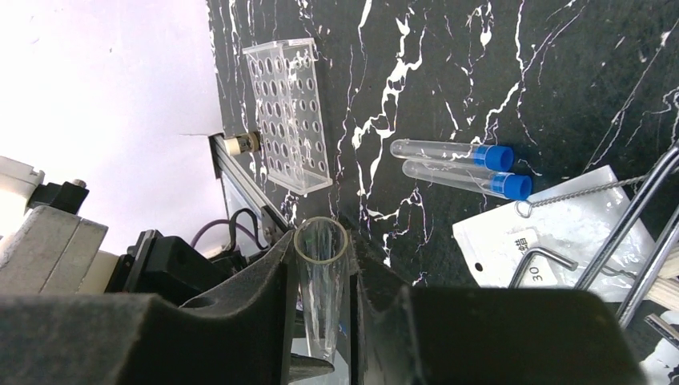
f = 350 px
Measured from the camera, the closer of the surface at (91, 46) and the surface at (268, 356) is the surface at (268, 356).
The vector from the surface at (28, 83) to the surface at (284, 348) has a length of 58.3 centimeters.
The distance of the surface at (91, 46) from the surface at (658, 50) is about 60.4 centimeters.
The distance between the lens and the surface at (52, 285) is 11.5 centimeters.
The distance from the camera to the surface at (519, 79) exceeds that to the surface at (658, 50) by 4.2 centimeters.
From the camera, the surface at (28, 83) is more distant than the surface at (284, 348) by 37.0 centimeters.
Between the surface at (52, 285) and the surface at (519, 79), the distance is 20.5 centimeters.
